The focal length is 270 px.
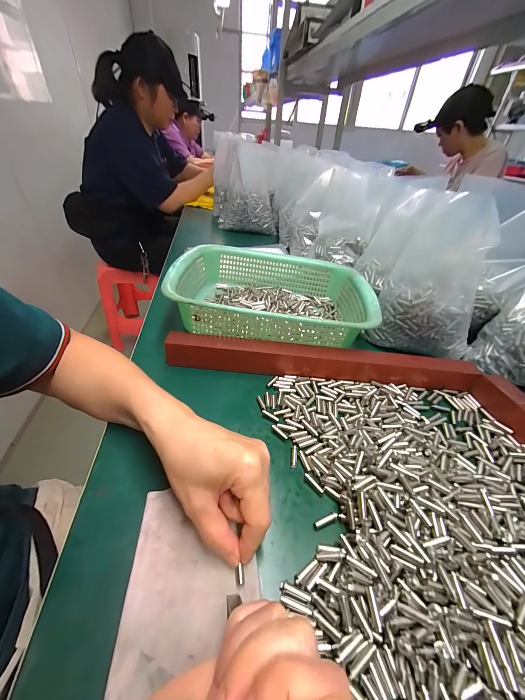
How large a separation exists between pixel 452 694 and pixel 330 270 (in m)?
0.486

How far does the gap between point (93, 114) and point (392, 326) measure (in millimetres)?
1943

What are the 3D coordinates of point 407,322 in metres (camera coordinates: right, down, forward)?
(0.203, -0.039, 0.376)

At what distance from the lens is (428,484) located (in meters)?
0.235

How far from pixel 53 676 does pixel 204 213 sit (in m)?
1.124

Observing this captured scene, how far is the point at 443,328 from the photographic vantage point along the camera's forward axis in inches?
14.43

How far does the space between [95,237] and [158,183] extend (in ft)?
1.167

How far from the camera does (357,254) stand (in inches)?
21.11

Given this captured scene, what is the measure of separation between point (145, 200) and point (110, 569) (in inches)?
47.52

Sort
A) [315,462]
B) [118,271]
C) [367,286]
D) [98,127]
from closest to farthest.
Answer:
[315,462] < [367,286] < [98,127] < [118,271]

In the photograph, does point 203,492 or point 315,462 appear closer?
point 203,492

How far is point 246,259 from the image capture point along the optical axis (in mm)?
499

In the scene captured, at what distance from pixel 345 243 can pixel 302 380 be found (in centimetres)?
33.0

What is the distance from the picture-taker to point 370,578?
7.30 inches

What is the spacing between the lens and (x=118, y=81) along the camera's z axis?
2.913 feet

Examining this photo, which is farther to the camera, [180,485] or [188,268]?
[188,268]

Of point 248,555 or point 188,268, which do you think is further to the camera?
point 188,268

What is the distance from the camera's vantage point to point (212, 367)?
349mm

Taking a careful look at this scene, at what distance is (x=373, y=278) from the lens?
465 mm

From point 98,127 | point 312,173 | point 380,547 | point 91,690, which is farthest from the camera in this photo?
point 98,127

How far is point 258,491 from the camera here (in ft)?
0.586

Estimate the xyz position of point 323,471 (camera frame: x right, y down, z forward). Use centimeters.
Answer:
(5.6, 11.2, 24.8)

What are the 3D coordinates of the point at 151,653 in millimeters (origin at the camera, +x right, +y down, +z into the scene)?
(-65, 177, 157)
